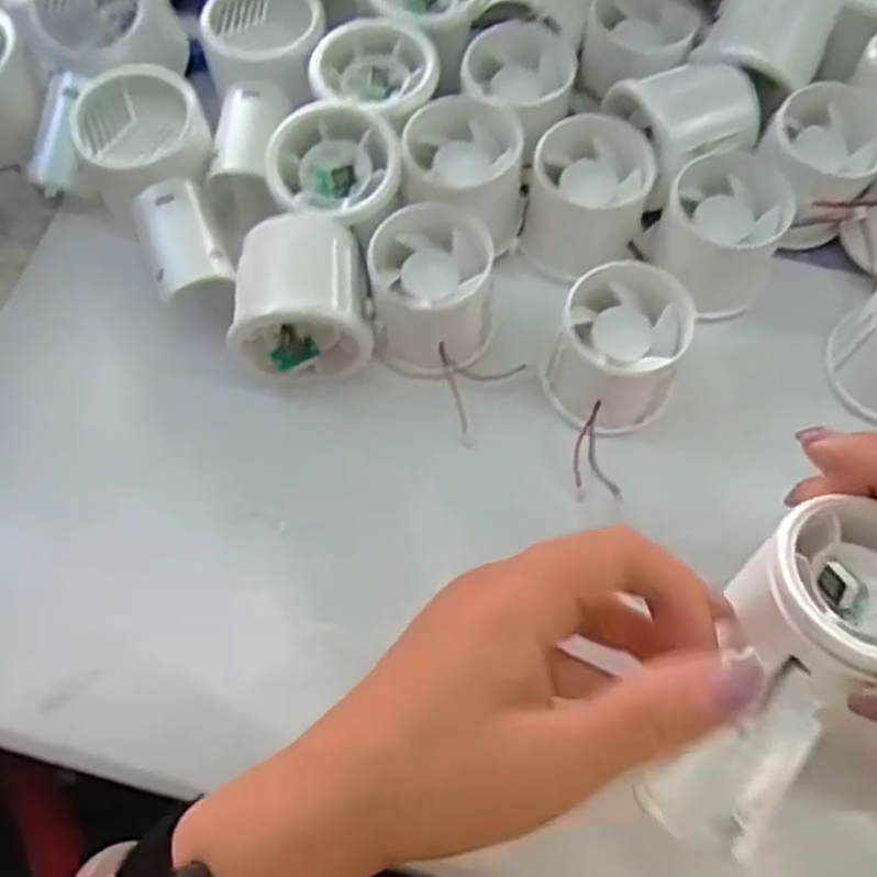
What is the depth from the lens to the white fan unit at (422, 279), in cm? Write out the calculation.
Edges: (430, 202), (430, 376)
Real span across the line of sight ≈ 7.5 cm
Span in the image = 376 - 202 = 174 px
Focal length ≈ 840 px
Depth = focal length · real span / span in the image = 840 · 7.5 / 174 = 36.2 cm
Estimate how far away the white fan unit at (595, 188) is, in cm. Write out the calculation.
Edges: (575, 114), (574, 281)
Real span across the line of sight ≈ 7.4 cm
Span in the image = √((575 - 574)² + (281 - 114)²) = 167 px
Depth = focal length · real span / span in the image = 840 · 7.4 / 167 = 37.2 cm
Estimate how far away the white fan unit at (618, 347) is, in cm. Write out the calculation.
Edges: (655, 266), (600, 433)
Real span across the line of sight ≈ 7.3 cm
Span in the image = √((655 - 600)² + (433 - 266)²) = 176 px
Depth = focal length · real span / span in the image = 840 · 7.3 / 176 = 34.8 cm
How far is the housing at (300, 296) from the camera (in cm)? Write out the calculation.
Edges: (300, 213), (300, 379)
Real span across the line of sight ≈ 7.1 cm
Span in the image = 379 - 213 = 166 px
Depth = focal length · real span / span in the image = 840 · 7.1 / 166 = 35.9 cm
